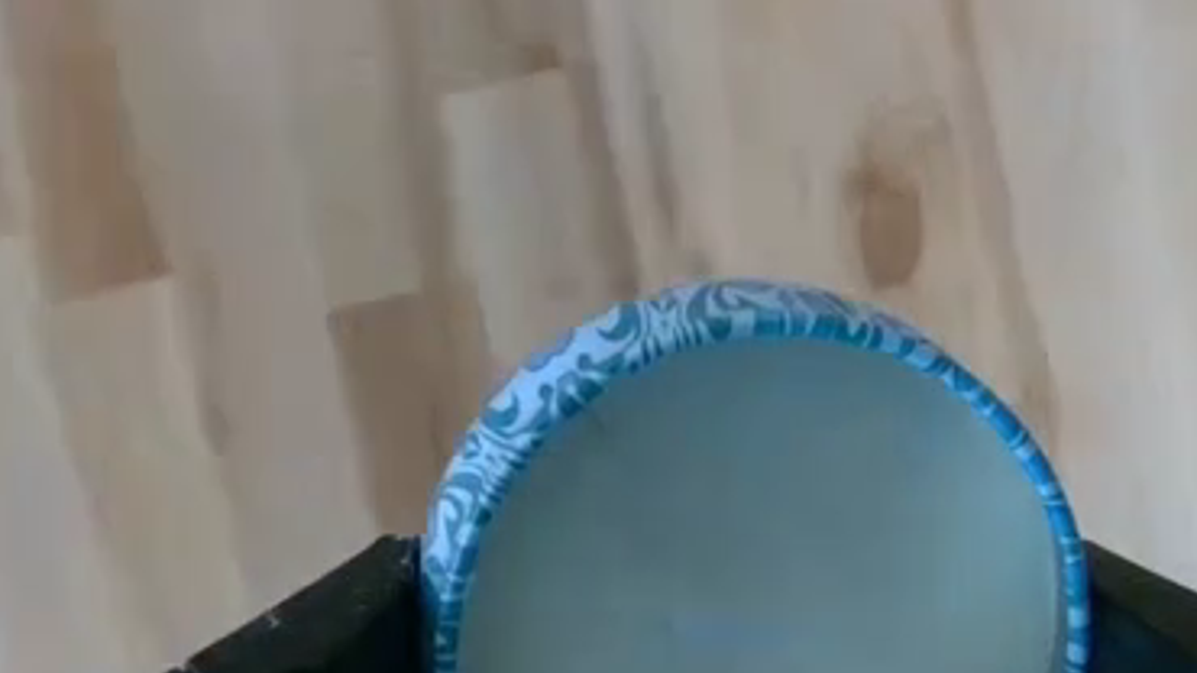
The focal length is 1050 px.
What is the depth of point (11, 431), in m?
0.310
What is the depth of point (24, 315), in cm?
30.5
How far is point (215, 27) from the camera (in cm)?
28.7
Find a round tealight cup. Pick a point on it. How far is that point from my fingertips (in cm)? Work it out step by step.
Where the fingertips would meet: pixel (737, 610), depth ≈ 11.0 cm
Round tealight cup: pixel (732, 613), depth ≈ 9.9 cm
Ahead = object depth − fingertip depth = 9.9 − 11.0 = -1.1 cm
Right of the fingertips ≈ -0.1 cm
Down from the fingertips ≈ -0.2 cm
Distance = √(ahead² + right² + down²) = √((-1.1)² + (-0.1)² + (-0.2)²) = 1.1 cm
